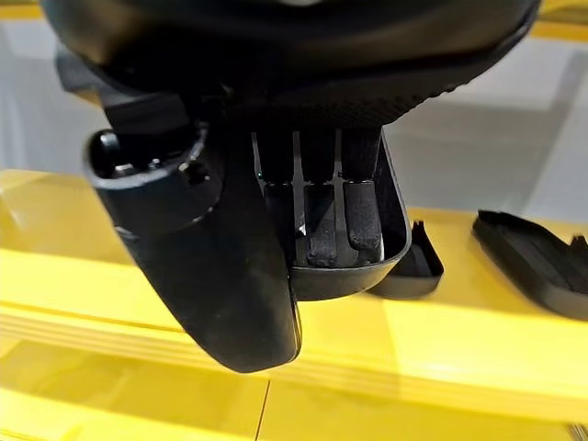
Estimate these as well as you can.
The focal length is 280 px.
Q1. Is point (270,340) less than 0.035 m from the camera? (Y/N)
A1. N

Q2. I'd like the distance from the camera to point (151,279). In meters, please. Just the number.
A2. 0.064

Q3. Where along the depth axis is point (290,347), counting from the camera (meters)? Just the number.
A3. 0.092

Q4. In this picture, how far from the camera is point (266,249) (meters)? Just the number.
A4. 0.070

